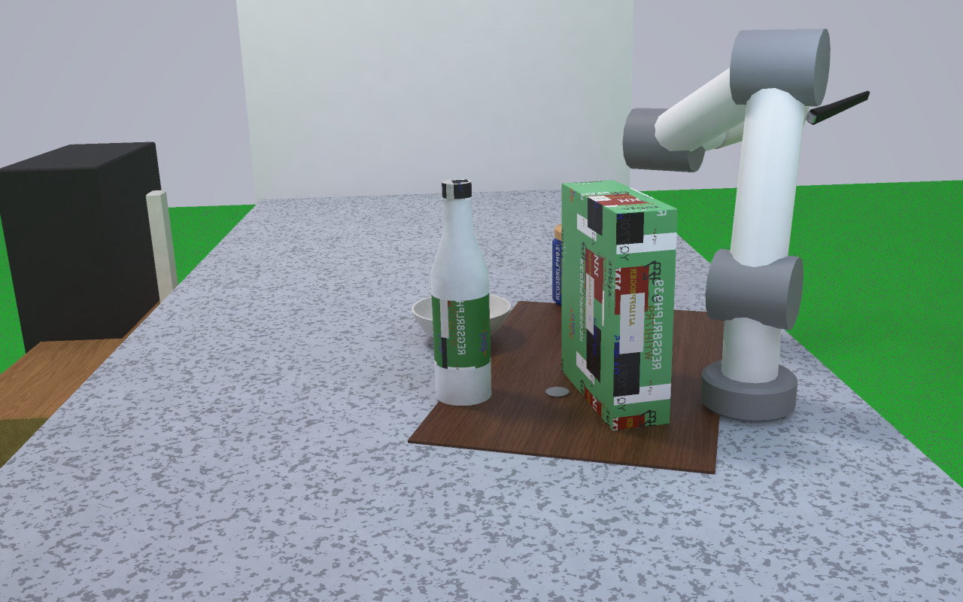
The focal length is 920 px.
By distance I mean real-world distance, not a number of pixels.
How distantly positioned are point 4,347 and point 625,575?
3.019m

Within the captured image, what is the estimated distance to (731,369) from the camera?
916 millimetres

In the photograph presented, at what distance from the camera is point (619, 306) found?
0.856 metres

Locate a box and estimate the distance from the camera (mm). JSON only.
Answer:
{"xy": [618, 300], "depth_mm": 854}

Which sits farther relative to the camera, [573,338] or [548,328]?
[548,328]

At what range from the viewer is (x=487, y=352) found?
960 mm

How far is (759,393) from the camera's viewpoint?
89.1 cm

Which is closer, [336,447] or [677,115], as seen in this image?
[336,447]

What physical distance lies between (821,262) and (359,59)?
2566 mm

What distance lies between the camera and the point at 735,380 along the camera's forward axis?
0.916 metres

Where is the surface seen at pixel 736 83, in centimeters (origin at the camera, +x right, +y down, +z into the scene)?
(24.3, -20.7, 87.5)

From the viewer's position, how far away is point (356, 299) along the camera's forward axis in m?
1.346

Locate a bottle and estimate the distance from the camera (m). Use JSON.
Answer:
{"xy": [460, 304], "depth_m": 0.928}

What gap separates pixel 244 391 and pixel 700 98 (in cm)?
58.6

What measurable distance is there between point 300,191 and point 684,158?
4.193 feet

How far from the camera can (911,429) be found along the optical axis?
2.347 meters

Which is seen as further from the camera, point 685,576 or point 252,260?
point 252,260

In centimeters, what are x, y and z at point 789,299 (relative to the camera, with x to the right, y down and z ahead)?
(29.2, -0.2, 86.9)

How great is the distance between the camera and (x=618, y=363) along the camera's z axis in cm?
87.3
